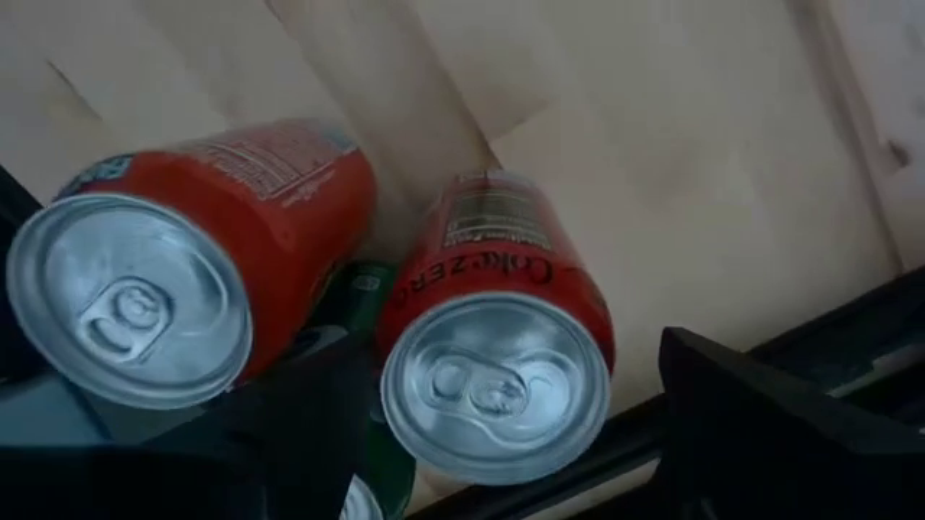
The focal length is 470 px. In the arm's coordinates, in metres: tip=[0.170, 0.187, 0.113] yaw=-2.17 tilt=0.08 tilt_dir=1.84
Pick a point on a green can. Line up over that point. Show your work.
Green can: at (369, 282)
Spot straight below the gripper: (513, 343)
Error right in the image ≈ -0.057 m
Error up in the image ≈ -0.028 m (measured parallel to the ground, though from here the point appears above the landing spot)
Image right, in the arm's axes = (cos(yaw), sin(yaw)) = (cos(-2.17), sin(-2.17)) = (-0.564, -0.826)
Image up, in the arm's axes = (-sin(yaw), cos(yaw)) = (0.826, -0.564)
Move = error right × image right + error up × image up = -0.057 × (-0.564, -0.826) + (-0.028) × (0.826, -0.564) = (0.009, 0.063) m
Target = tip + move = (0.170, 0.187) + (0.009, 0.063) = (0.179, 0.250) m
Length of the move = √(0.009² + 0.063²) = 0.064 m
Lined up before moving (within 0.02 m)? 0.064 ≥ 0.02, so no
